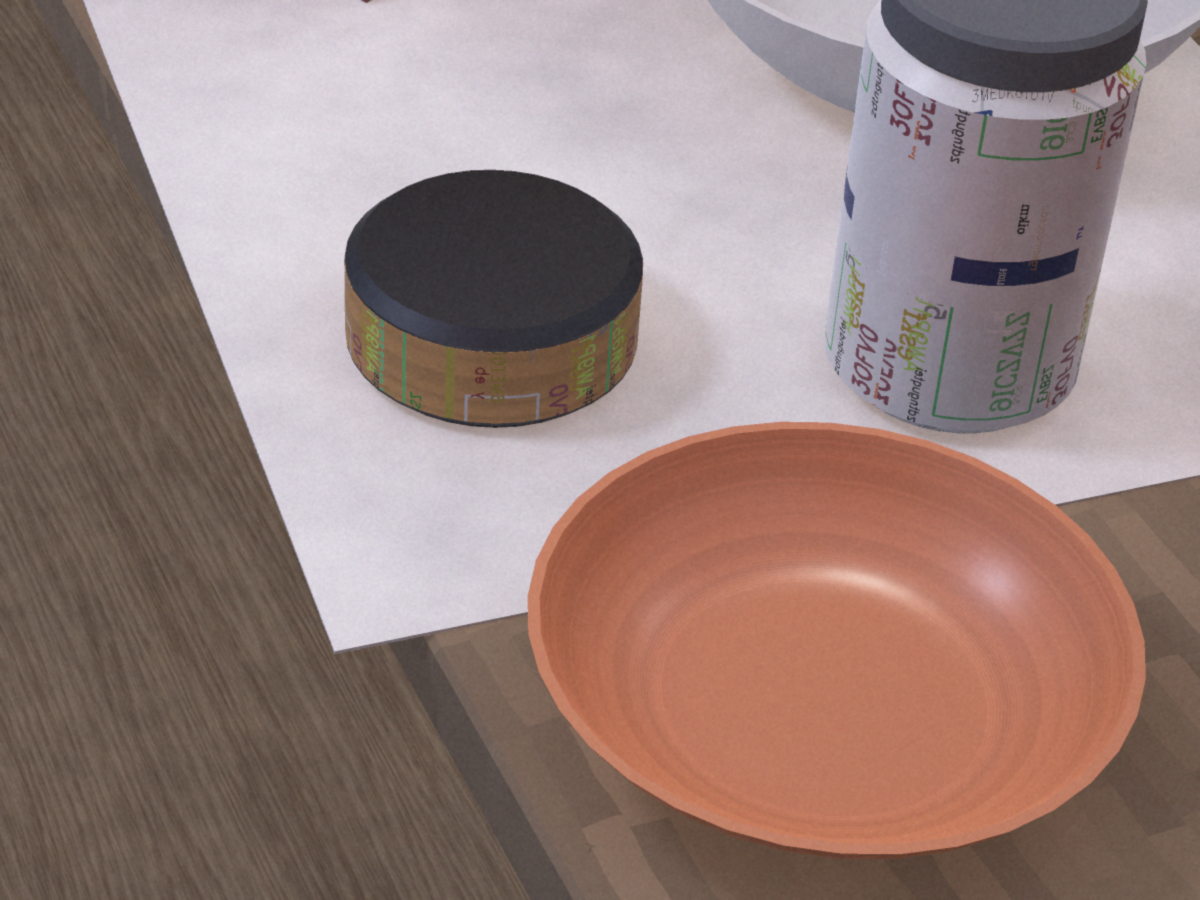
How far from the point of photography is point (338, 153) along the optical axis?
2.750 ft

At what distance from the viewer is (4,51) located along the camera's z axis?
2160mm

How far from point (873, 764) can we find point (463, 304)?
0.580 feet

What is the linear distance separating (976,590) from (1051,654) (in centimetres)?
3.0

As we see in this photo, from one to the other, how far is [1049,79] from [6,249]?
1.400 m

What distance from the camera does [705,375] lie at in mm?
761

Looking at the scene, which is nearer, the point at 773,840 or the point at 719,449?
the point at 773,840

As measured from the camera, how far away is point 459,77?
2.876 feet

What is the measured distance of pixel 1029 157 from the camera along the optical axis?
2.230 feet

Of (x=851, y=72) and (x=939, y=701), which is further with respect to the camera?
(x=851, y=72)

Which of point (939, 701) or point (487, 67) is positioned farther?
point (487, 67)

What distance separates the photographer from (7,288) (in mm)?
1916

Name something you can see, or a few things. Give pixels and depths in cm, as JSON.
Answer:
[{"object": "can", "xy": [492, 298], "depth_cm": 72.6}]

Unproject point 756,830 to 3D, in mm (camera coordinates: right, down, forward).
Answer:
(35, 85, 588)

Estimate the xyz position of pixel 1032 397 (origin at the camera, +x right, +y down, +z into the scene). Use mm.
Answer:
(121, -15, 737)

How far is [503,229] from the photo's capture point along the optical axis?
75.1cm

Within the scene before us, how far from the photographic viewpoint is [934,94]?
0.677 m

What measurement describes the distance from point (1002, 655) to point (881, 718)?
3.9 centimetres
